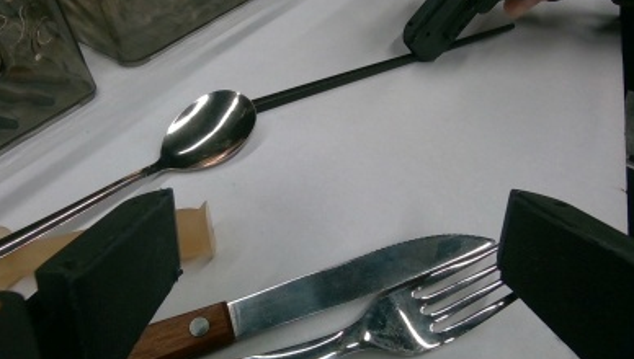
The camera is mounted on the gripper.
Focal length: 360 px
**Which is nearer in depth, the steel spoon located at <208, 132> or the fork located at <386, 323>? Use a full sentence.**
Comparing the steel spoon located at <208, 132> and the fork located at <386, 323>, the smaller distance from the camera belongs to the fork.

**Which is nearer in depth, the wooden-handled knife located at <329, 289> or the spot at <25, 146>? Use a full sentence.**
Comparing the wooden-handled knife located at <329, 289> and the spot at <25, 146>, the smaller distance from the camera belongs to the wooden-handled knife located at <329, 289>.

**Which is nearer in depth, the spot at <267, 270> or the spot at <69, 132>? Use a full sentence.**
Comparing the spot at <267, 270> and the spot at <69, 132>, the smaller distance from the camera belongs to the spot at <267, 270>.

**Which is nearer in depth, the spot at <512, 335> or the spot at <26, 136>? Use a full sentence.**
Comparing the spot at <512, 335> and the spot at <26, 136>, the smaller distance from the camera belongs to the spot at <512, 335>.

